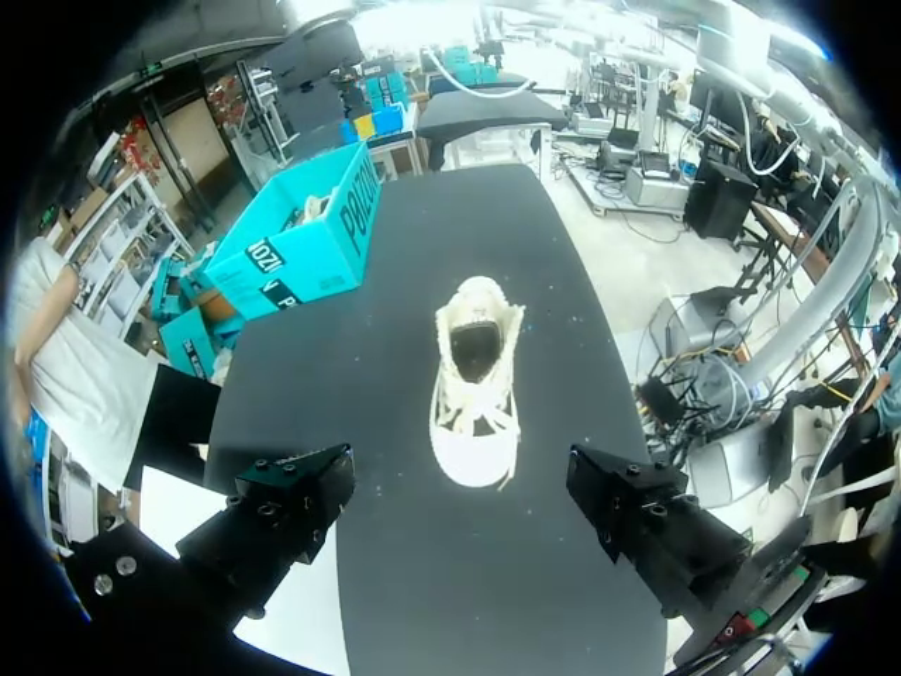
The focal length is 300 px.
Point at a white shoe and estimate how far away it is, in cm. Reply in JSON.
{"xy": [473, 423], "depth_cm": 28.5}
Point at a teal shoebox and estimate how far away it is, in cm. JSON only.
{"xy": [273, 264], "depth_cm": 40.8}
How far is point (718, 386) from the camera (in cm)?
78.2
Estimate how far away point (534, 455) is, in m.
0.32
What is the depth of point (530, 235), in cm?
51.6
